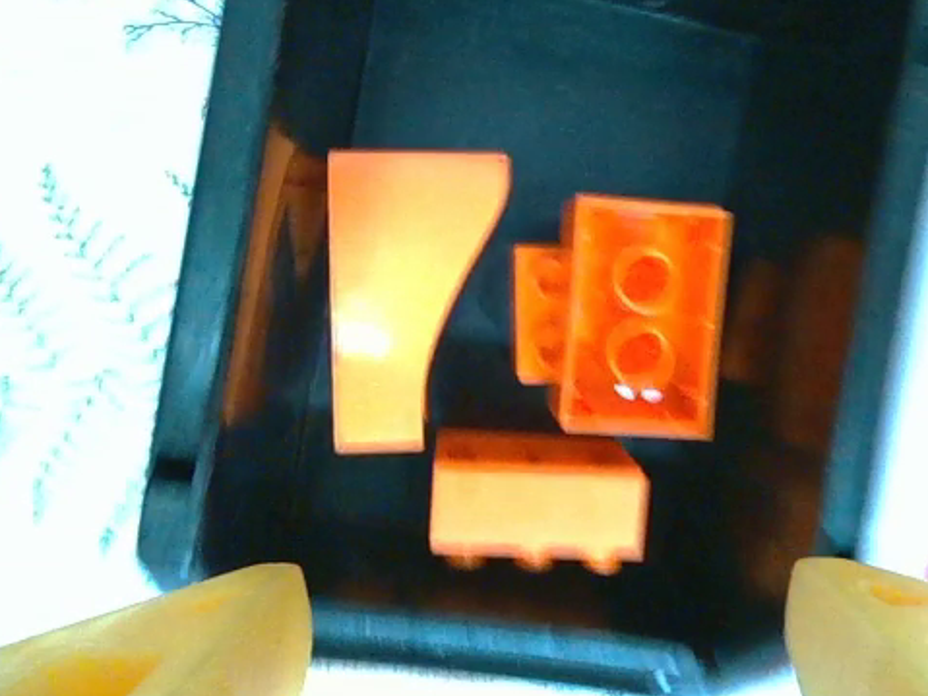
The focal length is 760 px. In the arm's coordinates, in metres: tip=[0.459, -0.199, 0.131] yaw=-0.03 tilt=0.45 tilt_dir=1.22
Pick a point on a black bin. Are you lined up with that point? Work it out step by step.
Black bin: at (235, 260)
Going straight down, the gripper lands at: (496, 464)
Error right in the picture ≈ -0.043 m
Error up in the picture ≈ 0.045 m
Picture right, in the arm's axes = (cos(yaw), sin(yaw)) = (cos(-0.03), sin(-0.03)) = (1.000, -0.030)
Picture up, in the arm's axes = (-sin(yaw), cos(yaw)) = (0.030, 1.000)
Move = error right * picture right + error up * picture up = -0.043 * (1.000, -0.030) + 0.045 * (0.030, 1.000) = (-0.042, 0.046) m
Goal = tip + move = (0.459, -0.199) + (-0.042, 0.046) = (0.417, -0.153) m
Distance to move = sqrt((-0.042)^2 + 0.046^2) = 0.062 m
Lined up (within 0.02 m)? 0.062 >= 0.02, so no
